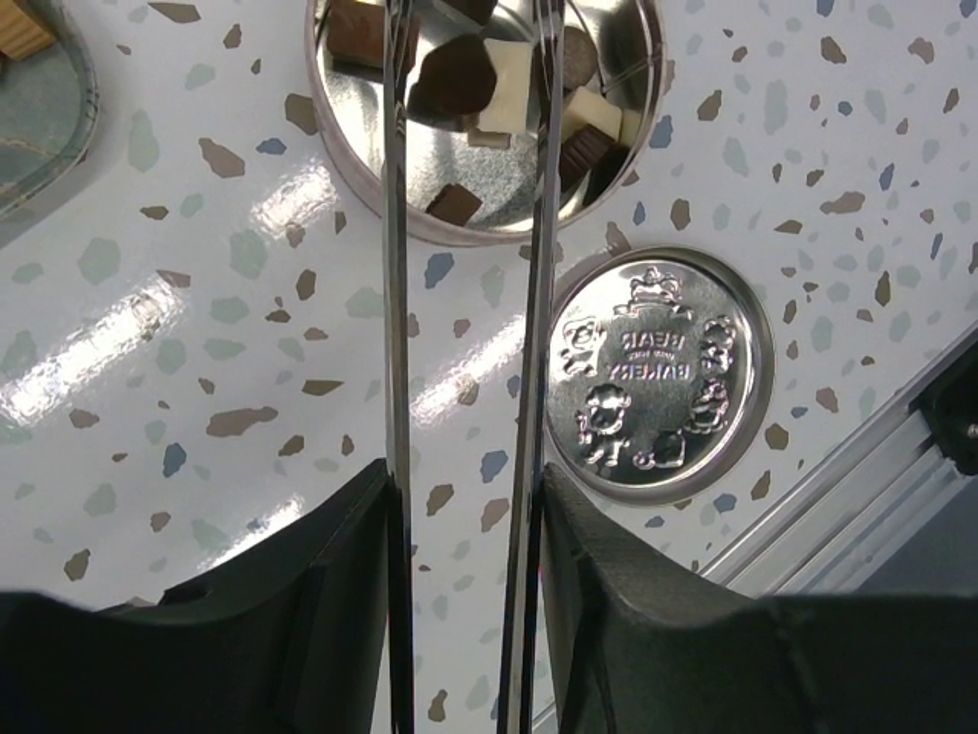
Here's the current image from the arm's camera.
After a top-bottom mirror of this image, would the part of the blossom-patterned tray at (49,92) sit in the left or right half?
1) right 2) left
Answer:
2)
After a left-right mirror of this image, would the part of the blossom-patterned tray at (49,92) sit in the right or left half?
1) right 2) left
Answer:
1)
